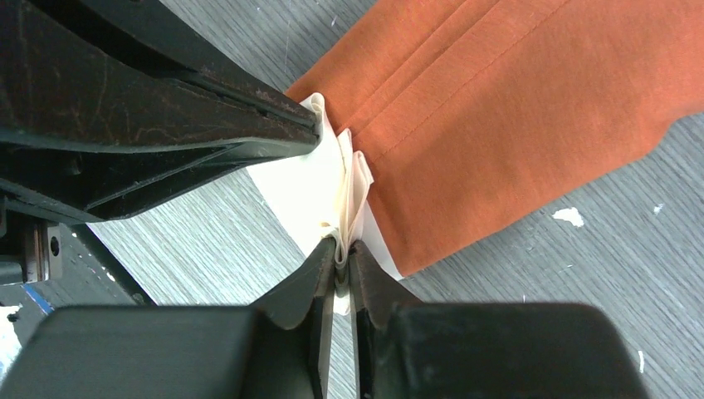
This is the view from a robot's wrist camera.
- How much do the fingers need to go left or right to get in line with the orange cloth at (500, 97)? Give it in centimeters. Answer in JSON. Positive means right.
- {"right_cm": 5.4}
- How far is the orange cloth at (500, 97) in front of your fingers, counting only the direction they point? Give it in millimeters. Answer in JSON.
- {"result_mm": 22}
